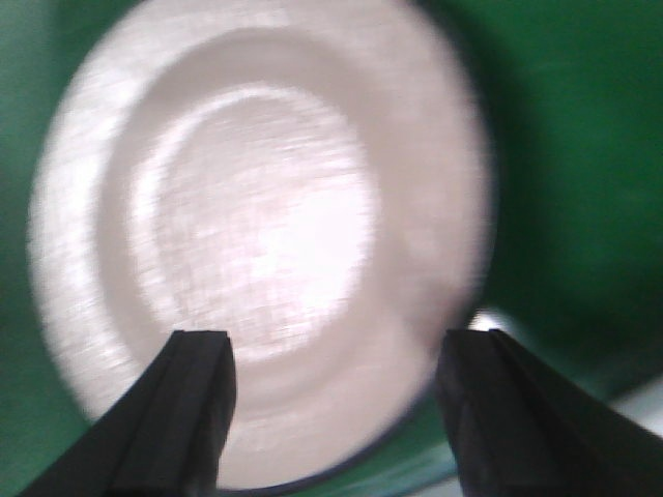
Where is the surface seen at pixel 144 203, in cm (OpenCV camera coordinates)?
(-9.1, -1.5, 25.1)

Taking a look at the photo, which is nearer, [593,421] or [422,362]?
[593,421]

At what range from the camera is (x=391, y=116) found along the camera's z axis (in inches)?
7.52

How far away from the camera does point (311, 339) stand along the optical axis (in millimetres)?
208

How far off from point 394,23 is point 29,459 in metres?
0.312

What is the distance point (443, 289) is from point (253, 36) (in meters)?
0.129

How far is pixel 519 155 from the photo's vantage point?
0.178 metres

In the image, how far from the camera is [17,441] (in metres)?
0.309

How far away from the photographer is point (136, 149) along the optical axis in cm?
24.8

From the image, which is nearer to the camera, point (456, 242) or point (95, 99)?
point (456, 242)

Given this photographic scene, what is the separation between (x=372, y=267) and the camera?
196 mm

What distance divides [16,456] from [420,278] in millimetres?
279

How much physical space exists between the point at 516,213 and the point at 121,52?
18.9 centimetres

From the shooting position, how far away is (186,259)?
246mm

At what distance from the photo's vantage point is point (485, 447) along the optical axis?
76 millimetres

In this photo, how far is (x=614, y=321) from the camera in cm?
18.4

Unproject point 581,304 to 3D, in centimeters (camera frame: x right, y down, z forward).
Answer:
(8.9, 2.5, 18.1)

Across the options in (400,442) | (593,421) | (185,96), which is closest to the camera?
(593,421)

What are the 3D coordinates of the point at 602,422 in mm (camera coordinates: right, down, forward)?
(39, 27, 74)

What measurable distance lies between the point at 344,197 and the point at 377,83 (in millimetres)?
46

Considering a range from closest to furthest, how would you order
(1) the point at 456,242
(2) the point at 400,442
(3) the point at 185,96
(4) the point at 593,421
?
(4) the point at 593,421 < (1) the point at 456,242 < (2) the point at 400,442 < (3) the point at 185,96

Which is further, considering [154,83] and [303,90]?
[154,83]

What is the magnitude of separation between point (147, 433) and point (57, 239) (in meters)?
0.203
